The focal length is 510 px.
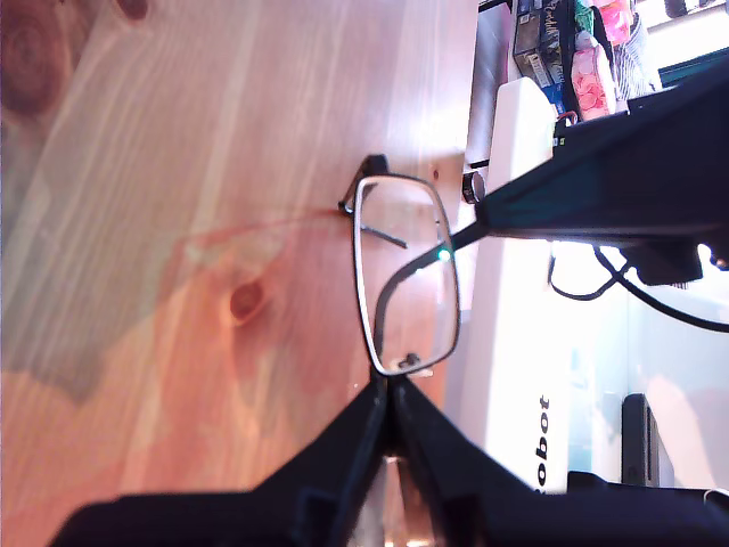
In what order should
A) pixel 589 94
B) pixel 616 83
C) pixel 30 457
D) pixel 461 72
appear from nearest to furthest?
pixel 30 457, pixel 461 72, pixel 589 94, pixel 616 83

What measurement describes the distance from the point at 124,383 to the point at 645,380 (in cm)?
69.7

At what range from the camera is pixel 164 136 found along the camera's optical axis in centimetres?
16.5

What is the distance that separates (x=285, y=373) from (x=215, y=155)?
0.276 feet

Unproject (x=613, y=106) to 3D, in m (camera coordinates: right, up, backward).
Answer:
(0.916, 0.659, -1.970)

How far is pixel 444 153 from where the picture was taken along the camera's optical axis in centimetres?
32.3

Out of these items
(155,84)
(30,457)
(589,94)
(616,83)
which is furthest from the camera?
(616,83)

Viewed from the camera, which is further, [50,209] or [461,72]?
[461,72]

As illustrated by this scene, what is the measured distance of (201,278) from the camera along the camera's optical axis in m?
0.17

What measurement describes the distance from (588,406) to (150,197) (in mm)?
437

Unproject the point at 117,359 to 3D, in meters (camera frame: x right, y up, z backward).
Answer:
(-0.072, -0.023, -0.147)

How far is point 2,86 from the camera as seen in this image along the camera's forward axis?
0.424ft

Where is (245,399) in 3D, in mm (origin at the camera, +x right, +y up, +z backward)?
(-45, -42, -182)

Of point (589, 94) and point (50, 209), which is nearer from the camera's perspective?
point (50, 209)

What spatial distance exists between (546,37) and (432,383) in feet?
6.83

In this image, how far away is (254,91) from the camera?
198 millimetres

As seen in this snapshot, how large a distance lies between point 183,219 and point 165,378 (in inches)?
2.01

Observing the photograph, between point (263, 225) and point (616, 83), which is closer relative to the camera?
point (263, 225)

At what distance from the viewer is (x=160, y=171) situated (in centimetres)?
16.3

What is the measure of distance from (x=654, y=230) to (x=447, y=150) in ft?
0.65

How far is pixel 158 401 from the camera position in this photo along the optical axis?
156 millimetres

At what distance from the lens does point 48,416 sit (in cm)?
13.1

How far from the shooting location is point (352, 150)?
245mm
